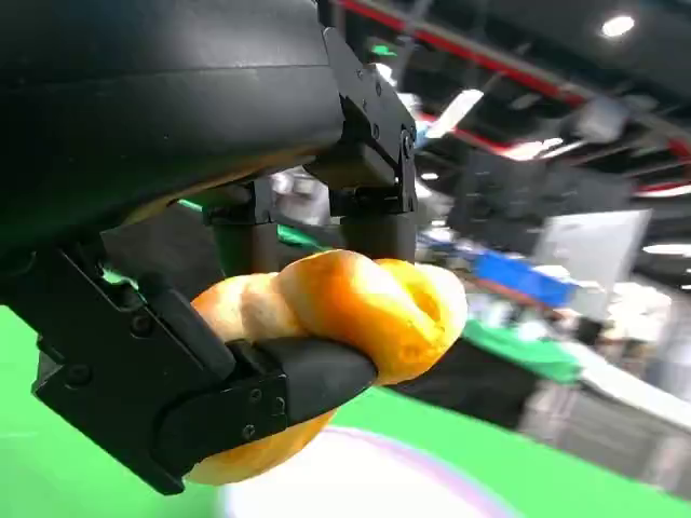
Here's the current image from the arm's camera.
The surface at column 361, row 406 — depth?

It's 0.428 m away.

